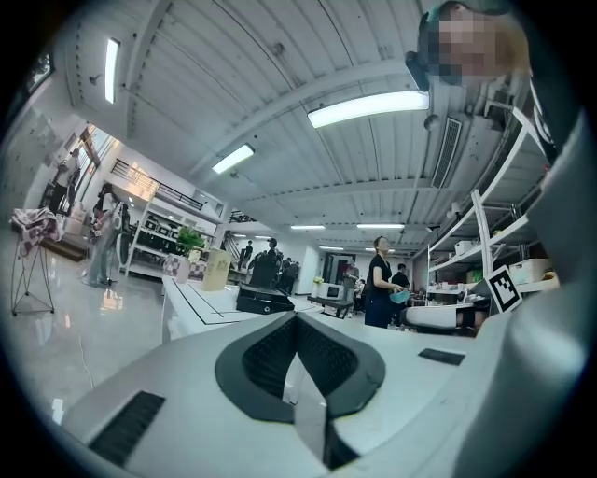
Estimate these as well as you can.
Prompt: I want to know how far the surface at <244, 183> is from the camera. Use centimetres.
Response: 349.5 centimetres

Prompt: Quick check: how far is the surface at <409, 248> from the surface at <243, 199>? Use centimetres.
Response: 619.7 centimetres

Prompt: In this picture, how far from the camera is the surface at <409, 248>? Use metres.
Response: 4.511 metres

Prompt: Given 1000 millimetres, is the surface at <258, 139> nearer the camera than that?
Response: No

